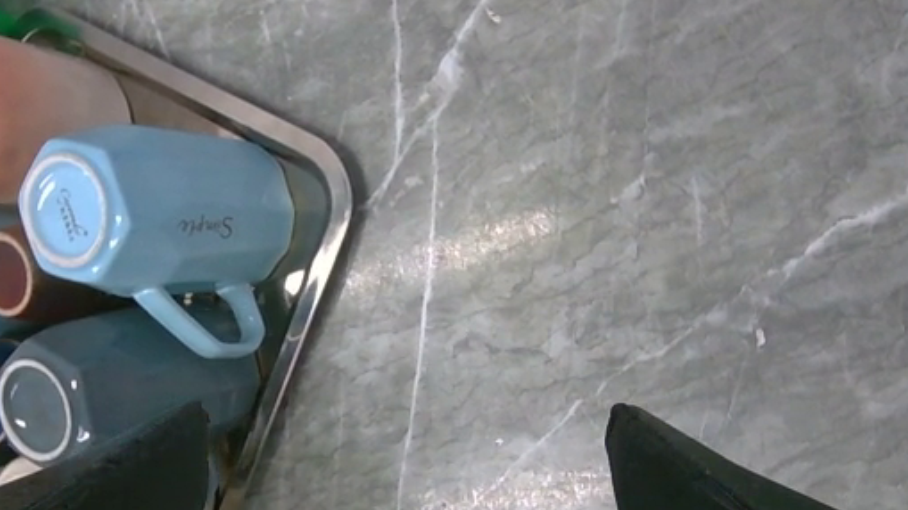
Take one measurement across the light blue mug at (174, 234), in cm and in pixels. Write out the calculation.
True size ≈ 12.2 cm
Edge pixels: (22, 191), (276, 263)
Size in pixels = sqrt((276 - 22)^2 + (263 - 191)^2) = 264 px
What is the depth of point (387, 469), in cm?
37.9
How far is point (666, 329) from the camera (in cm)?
31.3
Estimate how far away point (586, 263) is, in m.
0.322
